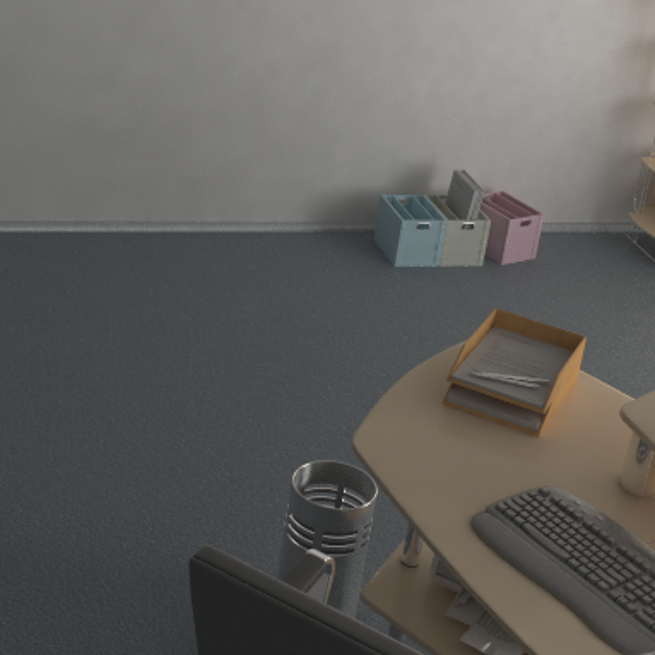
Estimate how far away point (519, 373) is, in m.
3.426
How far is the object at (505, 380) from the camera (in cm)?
333.8
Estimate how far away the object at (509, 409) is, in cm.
344.4
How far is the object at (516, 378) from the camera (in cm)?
335.5
